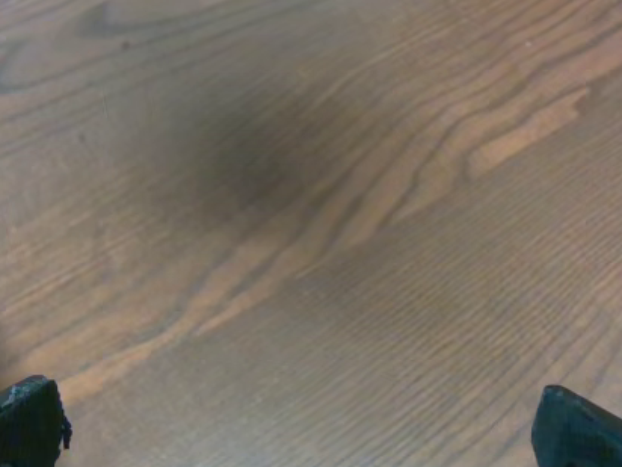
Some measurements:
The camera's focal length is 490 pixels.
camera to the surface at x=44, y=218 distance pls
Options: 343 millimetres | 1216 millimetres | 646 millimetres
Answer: 343 millimetres
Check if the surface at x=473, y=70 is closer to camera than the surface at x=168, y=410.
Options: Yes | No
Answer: No
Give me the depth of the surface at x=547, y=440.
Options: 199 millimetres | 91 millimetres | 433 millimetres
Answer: 91 millimetres
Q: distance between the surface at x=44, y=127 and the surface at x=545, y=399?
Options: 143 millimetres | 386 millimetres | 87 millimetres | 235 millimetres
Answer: 386 millimetres
